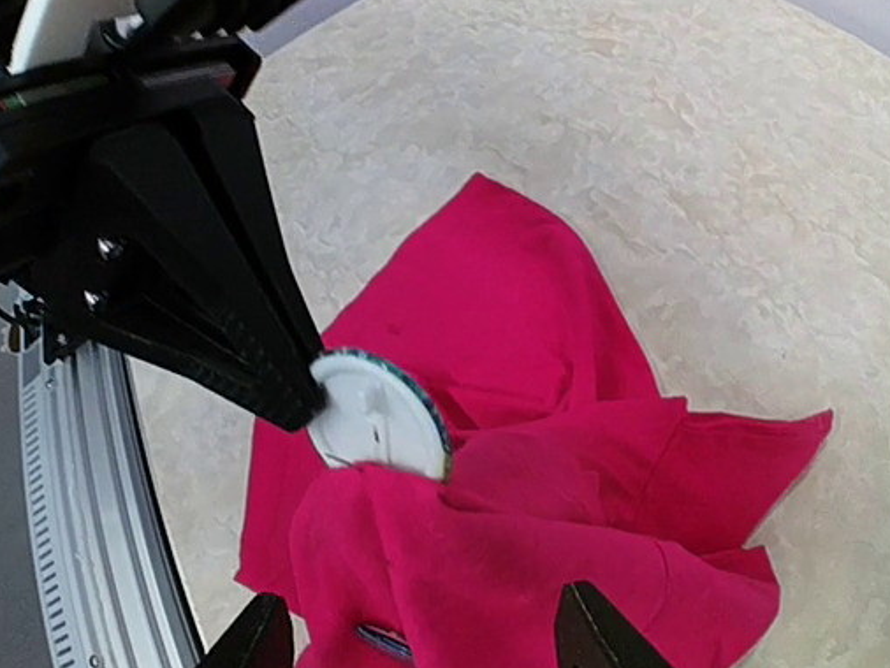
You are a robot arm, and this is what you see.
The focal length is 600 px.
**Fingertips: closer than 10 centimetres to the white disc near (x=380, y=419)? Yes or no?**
yes

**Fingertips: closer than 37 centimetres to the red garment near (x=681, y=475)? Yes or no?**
yes

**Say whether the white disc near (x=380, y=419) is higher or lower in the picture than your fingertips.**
higher

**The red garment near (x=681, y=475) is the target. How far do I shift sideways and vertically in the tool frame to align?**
right by 13.5 centimetres; down by 10.4 centimetres

